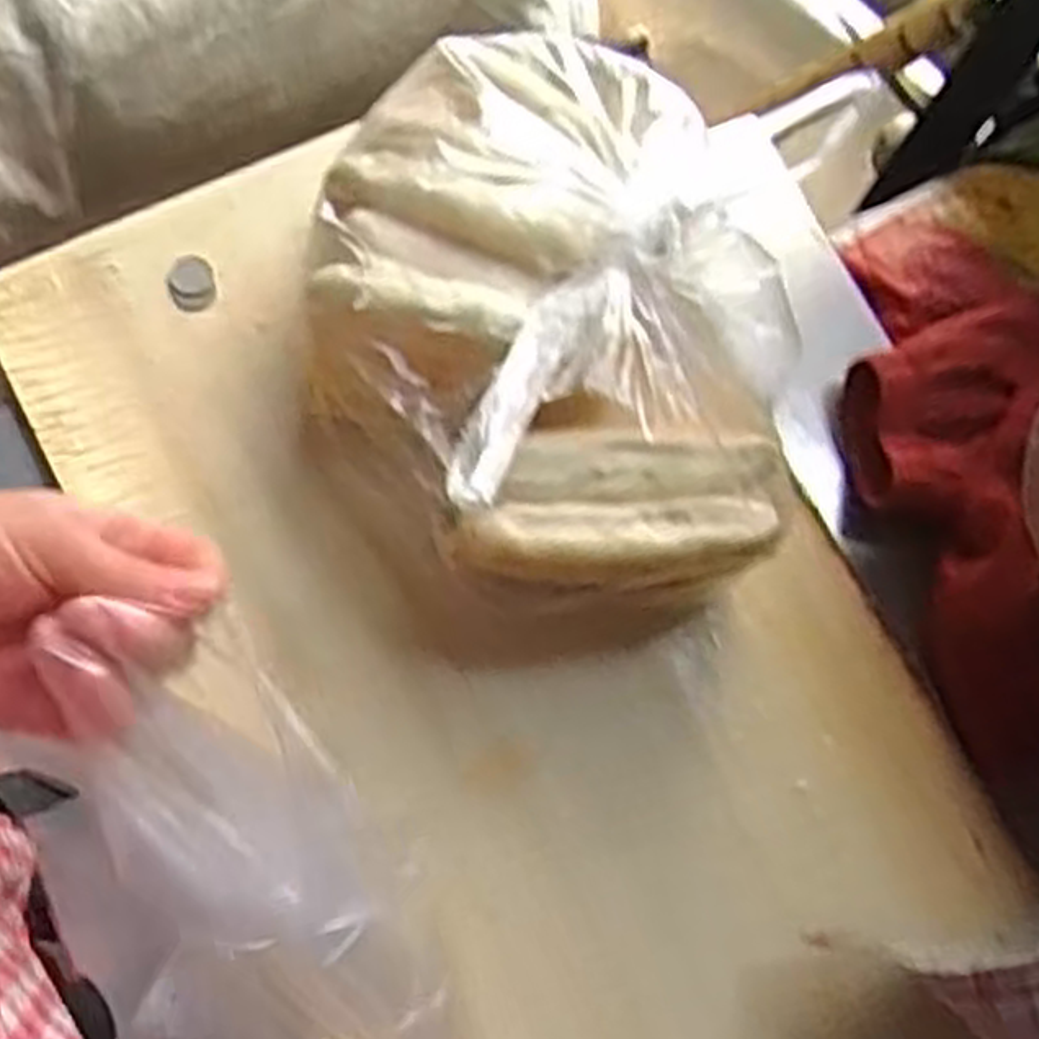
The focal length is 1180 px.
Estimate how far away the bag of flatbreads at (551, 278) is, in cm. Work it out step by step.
Edge pixels: (551, 32), (551, 588)
Actual size ≈ 28.7 cm
Size in the image = 588 − 32 = 556 px
Depth = focal length × actual size / size in the image = 1180 × 28.7 / 556 = 60.9 cm
